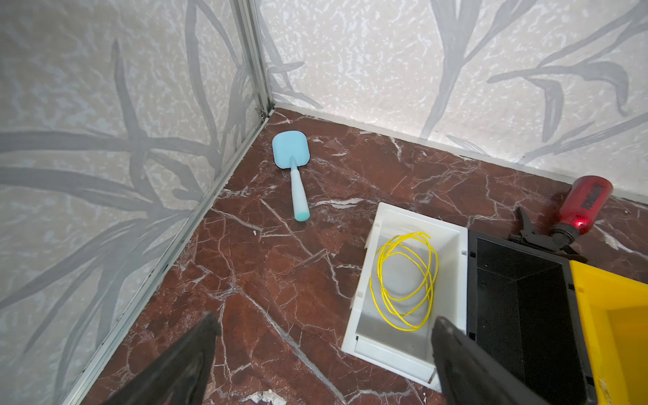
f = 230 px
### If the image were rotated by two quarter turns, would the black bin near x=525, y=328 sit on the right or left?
left

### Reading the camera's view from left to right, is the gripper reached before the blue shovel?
no

